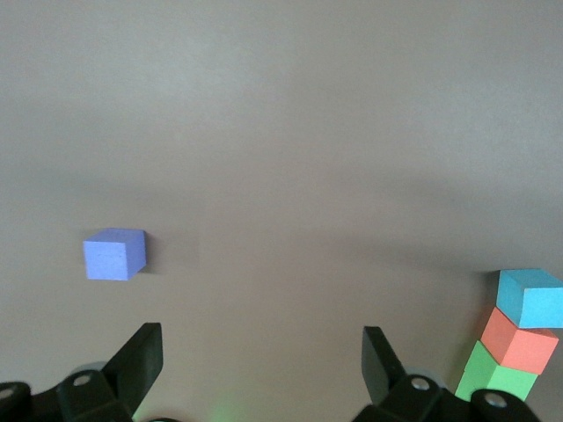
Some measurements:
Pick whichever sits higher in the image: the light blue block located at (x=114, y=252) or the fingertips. The light blue block located at (x=114, y=252)
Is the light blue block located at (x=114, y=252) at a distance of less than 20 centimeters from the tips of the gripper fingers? Nope
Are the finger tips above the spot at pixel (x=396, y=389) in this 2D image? Yep
